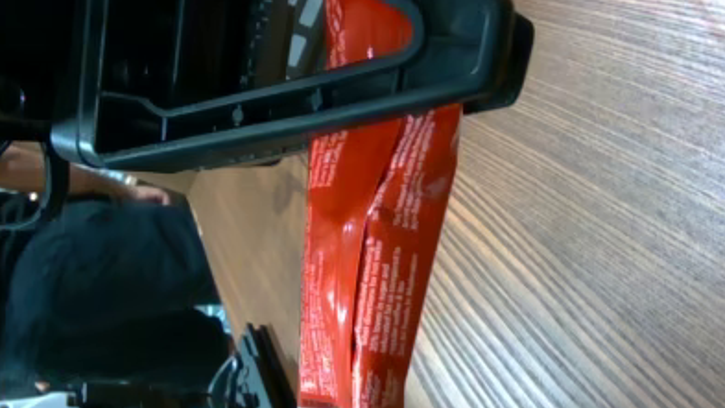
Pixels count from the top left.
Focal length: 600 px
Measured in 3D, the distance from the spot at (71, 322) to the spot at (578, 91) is 108.2 cm.
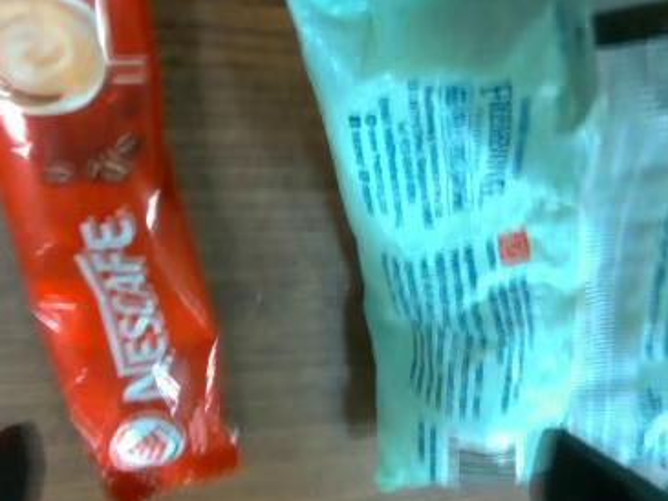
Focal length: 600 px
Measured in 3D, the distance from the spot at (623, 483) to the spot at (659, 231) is 4.1 cm.
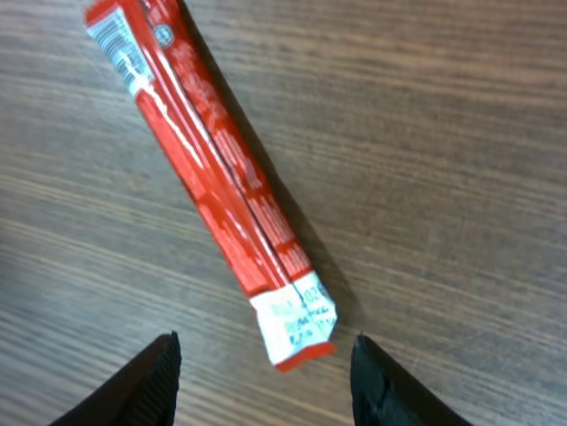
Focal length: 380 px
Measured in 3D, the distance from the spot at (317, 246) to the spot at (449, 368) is 6.0 cm.
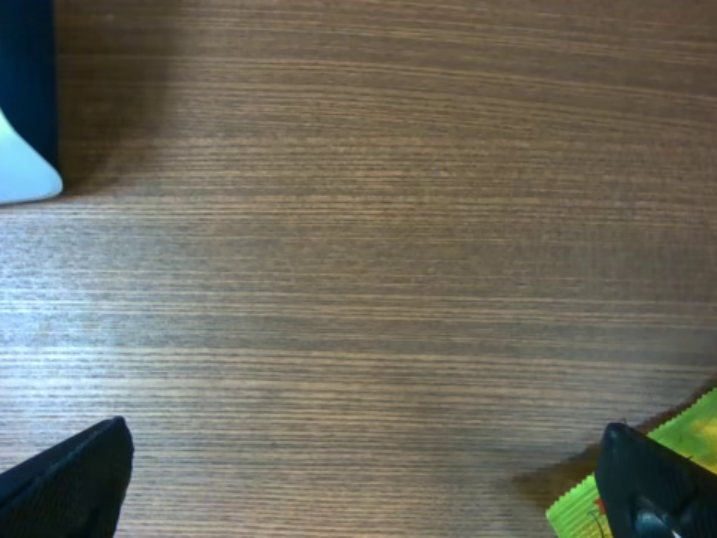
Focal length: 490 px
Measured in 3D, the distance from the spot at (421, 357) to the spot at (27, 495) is 15.2 cm.
